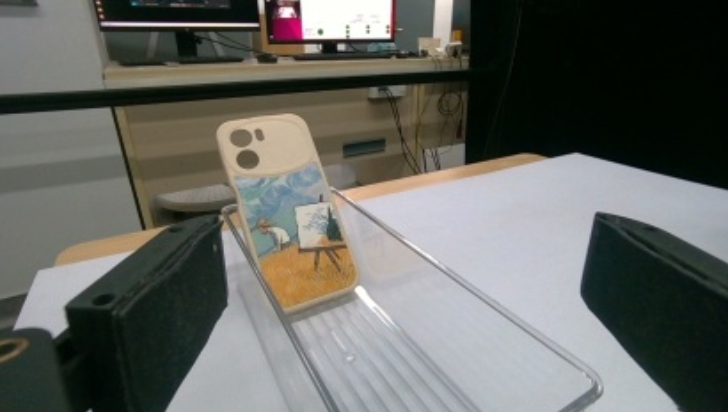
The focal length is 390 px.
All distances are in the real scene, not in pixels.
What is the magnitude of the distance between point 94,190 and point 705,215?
1491 mm

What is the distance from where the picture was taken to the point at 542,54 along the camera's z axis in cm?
152.1

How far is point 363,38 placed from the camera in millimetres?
1849

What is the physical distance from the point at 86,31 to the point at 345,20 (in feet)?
3.48

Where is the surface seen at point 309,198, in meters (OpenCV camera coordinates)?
(-0.045, -0.007, 0.323)

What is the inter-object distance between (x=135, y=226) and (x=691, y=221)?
147.2cm

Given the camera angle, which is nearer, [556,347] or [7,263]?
[556,347]

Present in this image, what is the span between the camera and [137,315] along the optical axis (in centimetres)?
6.0

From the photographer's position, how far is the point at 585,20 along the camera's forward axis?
137.7cm

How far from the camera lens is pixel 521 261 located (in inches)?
14.57

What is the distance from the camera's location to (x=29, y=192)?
3.757 feet

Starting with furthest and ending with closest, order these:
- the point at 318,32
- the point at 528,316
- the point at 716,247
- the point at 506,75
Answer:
1. the point at 318,32
2. the point at 506,75
3. the point at 716,247
4. the point at 528,316

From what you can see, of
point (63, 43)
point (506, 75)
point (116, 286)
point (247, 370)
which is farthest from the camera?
point (506, 75)

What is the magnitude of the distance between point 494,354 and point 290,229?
0.18 metres

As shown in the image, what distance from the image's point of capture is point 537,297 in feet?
1.04

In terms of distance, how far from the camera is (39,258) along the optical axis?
1211mm

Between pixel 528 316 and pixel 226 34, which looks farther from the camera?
pixel 226 34

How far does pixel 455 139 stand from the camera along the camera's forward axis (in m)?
1.97

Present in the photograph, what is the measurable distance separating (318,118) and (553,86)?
95.4cm

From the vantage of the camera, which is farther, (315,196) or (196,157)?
(196,157)

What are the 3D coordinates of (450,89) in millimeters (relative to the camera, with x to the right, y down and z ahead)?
(412, -556, 1842)

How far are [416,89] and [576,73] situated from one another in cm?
63.6

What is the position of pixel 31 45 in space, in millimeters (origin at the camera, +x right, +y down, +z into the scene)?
(-911, -440, 1041)
